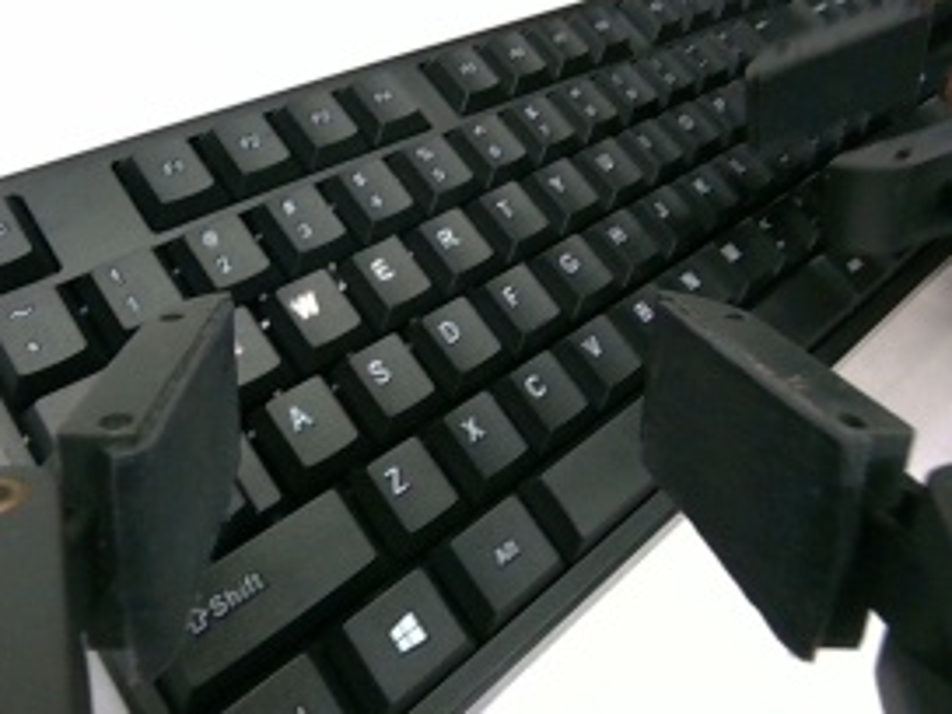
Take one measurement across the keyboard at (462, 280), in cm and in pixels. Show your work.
Physical span ≈ 13.6 cm
Edges: (395, 57), (565, 616)
Span in pixels = √((565 - 395)² + (616 - 57)²) = 584 px
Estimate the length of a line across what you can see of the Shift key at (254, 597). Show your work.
Physical span ≈ 1.7 cm
Edges: (228, 559), (288, 645)
Span in pixels = √((288 - 228)² + (645 - 559)²) = 105 px
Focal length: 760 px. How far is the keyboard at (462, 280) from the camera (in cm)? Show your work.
Depth = focal length · physical span / span in pixels = 760 · 13.6 / 584 = 17.7 cm
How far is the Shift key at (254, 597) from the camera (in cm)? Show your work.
Depth = focal length · physical span / span in pixels = 760 · 1.7 / 105 = 12.3 cm
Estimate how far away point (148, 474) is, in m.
0.070
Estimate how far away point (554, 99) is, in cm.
20.6
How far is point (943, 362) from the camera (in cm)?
22.3
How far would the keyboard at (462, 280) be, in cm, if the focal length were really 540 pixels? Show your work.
Depth = focal length · physical span / span in pixels = 540 · 13.6 / 584 = 12.6 cm
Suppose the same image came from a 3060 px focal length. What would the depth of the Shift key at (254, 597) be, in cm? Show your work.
Depth = focal length · physical span / span in pixels = 3060 · 1.7 / 105 = 49.5 cm
